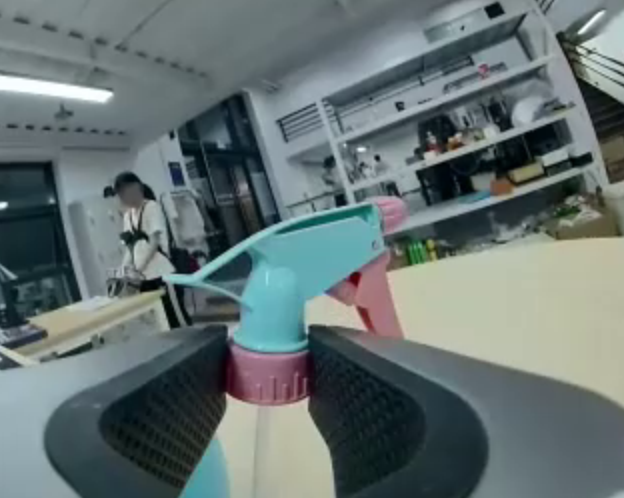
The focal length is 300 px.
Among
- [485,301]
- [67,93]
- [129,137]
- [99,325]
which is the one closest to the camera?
[485,301]

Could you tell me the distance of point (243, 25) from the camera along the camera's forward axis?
7.737ft

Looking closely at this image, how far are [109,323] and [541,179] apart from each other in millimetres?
2908

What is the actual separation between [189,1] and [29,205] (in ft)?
10.810

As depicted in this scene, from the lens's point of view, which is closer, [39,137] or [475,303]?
[475,303]

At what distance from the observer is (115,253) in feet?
10.755

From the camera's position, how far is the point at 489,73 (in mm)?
1939

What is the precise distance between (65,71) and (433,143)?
3.398 m

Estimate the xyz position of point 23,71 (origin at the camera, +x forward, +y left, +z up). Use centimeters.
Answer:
(163.5, 257.3, 145.9)

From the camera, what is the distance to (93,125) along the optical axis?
10.506 ft

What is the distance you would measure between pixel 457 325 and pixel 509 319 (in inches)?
3.24

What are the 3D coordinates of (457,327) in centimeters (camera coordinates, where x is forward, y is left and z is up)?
(48.7, -23.4, -13.1)

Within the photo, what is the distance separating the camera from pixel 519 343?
0.381m

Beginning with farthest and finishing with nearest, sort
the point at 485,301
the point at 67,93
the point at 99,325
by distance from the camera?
the point at 67,93
the point at 99,325
the point at 485,301

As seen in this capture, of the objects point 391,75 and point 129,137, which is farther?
point 129,137

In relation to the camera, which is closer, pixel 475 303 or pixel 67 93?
pixel 475 303

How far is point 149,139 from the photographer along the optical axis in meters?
3.827

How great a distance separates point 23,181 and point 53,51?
2.333 meters

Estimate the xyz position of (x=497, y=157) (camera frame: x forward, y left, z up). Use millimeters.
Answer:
(4319, -2950, 1305)

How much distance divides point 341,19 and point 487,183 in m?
2.119

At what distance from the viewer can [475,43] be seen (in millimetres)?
2049

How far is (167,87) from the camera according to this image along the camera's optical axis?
9.827ft

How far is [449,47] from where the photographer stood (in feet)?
6.568
